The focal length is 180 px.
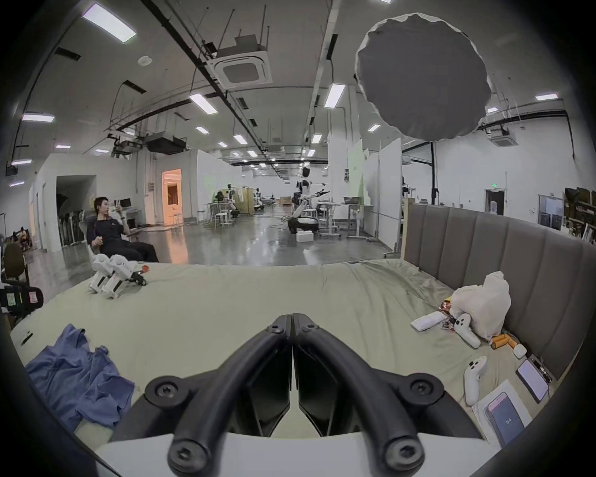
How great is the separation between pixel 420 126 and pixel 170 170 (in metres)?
7.79

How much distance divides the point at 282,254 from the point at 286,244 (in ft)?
1.83

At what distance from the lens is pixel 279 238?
3.76m

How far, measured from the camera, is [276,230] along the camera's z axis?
463.6 cm

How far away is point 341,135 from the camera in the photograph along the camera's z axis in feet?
17.29

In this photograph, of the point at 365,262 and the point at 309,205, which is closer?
the point at 365,262

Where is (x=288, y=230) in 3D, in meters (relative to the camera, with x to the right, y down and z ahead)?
(-0.251, -0.214, 4.587)

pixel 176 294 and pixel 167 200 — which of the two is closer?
pixel 176 294

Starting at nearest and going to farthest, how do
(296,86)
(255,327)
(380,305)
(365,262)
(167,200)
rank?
1. (255,327)
2. (380,305)
3. (365,262)
4. (296,86)
5. (167,200)

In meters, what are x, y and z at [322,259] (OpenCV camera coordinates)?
(0.344, 0.301, 2.548)

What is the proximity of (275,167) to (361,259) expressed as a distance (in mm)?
5704

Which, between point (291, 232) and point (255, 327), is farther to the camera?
point (291, 232)

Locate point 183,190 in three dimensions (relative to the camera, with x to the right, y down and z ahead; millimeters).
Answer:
(-4375, -1831, 5826)

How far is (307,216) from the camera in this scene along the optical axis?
435.6 cm

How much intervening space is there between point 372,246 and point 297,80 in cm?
539.3

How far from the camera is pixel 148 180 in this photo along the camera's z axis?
17.053 ft

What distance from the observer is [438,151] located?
5.36 metres

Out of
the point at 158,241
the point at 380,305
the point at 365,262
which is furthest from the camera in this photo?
the point at 158,241

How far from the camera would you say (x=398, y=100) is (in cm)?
73.8

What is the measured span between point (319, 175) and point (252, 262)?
5328mm

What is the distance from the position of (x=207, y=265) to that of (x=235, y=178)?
6836 millimetres

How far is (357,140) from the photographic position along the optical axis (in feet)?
17.18

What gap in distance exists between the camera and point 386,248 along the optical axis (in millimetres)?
2863
